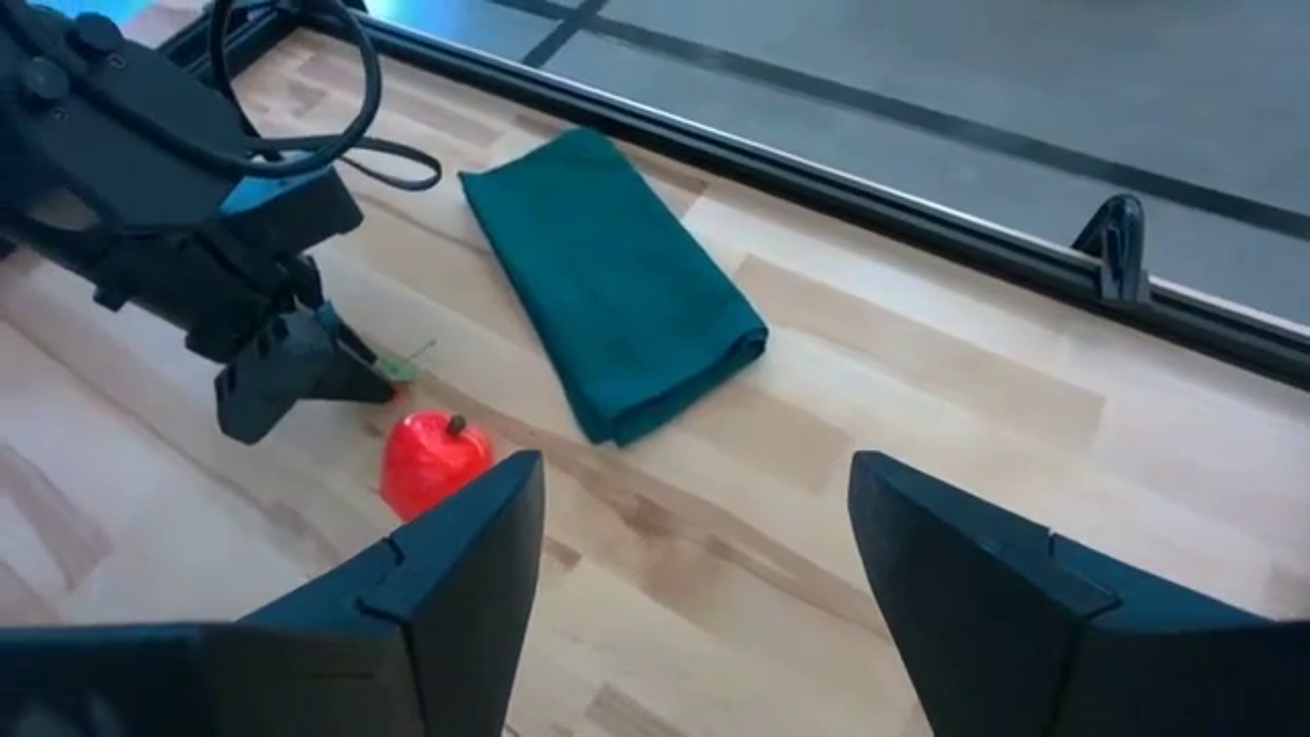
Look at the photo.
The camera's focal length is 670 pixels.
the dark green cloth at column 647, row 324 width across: 4.6 inches.
